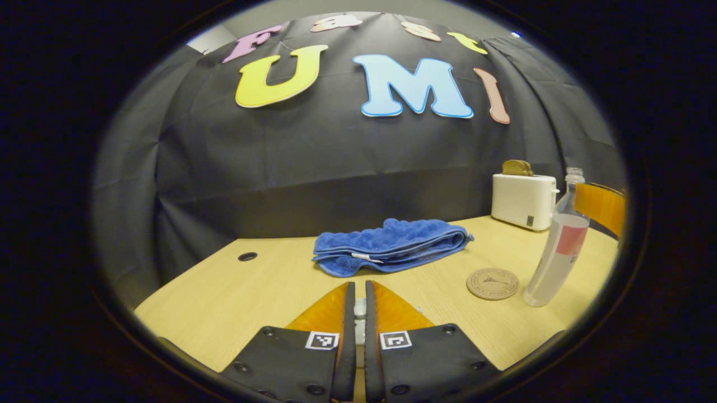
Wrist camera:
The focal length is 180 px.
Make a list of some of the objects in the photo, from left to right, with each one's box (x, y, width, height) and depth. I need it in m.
1. blue towel: [313, 218, 160, 59], 0.362 m
2. colorful letter cutout: [353, 54, 120, 65], 0.430 m
3. round cork coaster: [467, 268, 52, 32], 0.205 m

